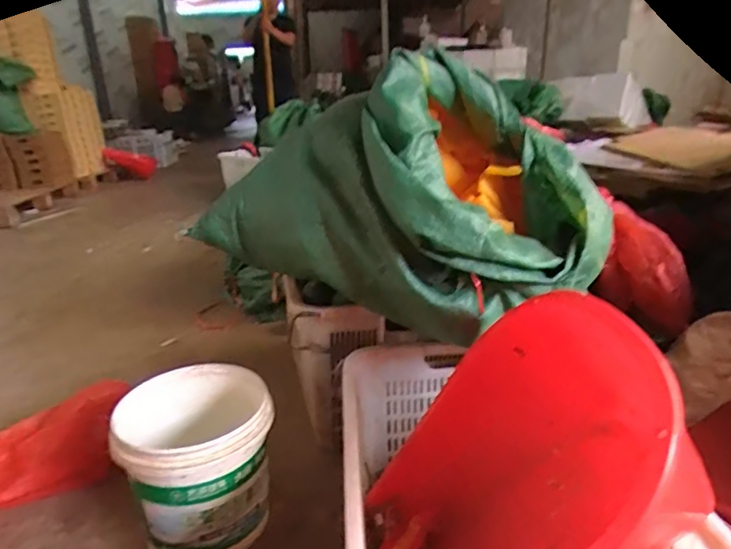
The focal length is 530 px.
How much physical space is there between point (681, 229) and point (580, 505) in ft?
4.02

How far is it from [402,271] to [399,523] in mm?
376

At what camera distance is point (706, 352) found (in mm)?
1087

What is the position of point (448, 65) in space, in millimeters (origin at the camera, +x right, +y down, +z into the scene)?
(151, -381, 959)

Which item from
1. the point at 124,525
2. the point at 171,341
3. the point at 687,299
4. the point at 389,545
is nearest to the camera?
the point at 389,545

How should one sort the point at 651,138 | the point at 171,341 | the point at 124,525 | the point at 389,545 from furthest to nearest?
the point at 651,138, the point at 171,341, the point at 124,525, the point at 389,545

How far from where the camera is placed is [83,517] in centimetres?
100.3

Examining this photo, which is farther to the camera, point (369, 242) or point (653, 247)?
point (653, 247)

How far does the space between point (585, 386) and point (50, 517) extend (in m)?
1.00

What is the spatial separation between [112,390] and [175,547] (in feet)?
1.12

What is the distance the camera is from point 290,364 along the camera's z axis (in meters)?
1.57

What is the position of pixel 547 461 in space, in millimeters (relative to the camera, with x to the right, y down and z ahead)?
(265, 273, 769)

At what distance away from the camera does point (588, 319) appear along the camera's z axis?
787mm

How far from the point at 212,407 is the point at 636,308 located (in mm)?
1024

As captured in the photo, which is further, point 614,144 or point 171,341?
point 614,144

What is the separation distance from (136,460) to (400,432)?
484 mm

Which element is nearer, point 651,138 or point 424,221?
point 424,221

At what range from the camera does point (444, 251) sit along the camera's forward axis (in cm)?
81.0

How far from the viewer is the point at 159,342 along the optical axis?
1.73m

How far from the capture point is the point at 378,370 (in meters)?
1.02

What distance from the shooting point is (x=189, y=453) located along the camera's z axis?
812 millimetres

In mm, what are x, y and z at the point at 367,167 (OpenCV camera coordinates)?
(3, -175, 866)

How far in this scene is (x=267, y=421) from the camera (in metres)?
0.91
